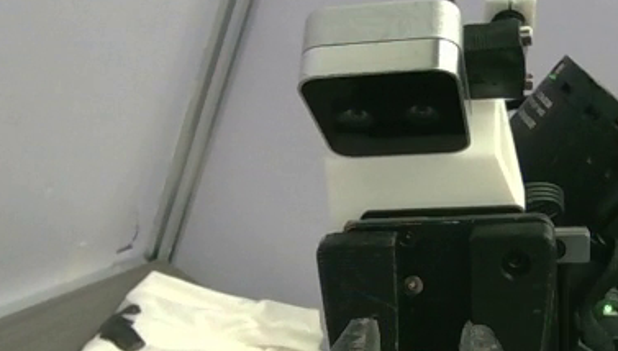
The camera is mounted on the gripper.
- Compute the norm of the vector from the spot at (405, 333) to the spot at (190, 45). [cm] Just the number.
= 70.3
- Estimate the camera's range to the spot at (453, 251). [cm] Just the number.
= 18.3
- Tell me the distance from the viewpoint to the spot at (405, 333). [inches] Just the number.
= 7.1
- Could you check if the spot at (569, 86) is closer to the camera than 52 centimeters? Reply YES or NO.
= YES
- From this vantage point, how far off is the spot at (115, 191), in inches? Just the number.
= 34.1
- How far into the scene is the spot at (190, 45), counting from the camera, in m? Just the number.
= 0.842
